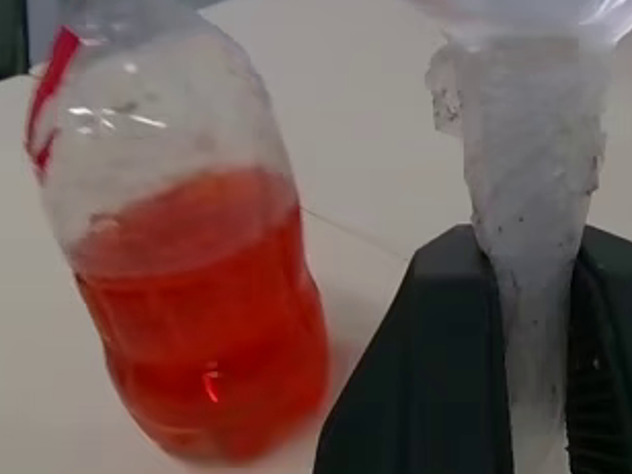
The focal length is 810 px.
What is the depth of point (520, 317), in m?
0.083
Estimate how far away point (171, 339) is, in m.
0.213
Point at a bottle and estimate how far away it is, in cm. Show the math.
Location: (156, 152)
Edge pixels: (50, 217), (279, 138)
Apparent size = sqrt((279 - 50)**2 + (217 - 138)**2) = 242 px
Actual size ~ 6.0 cm
Depth = focal length * actual size / apparent size = 810 * 6.0 / 242 = 20.1 cm
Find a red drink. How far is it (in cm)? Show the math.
Location: (193, 280)
Edge pixels: (106, 358), (313, 284)
Apparent size = sqrt((313 - 106)**2 + (358 - 284)**2) = 220 px
Actual size ~ 6.0 cm
Depth = focal length * actual size / apparent size = 810 * 6.0 / 220 = 22.1 cm
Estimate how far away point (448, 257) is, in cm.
8.0
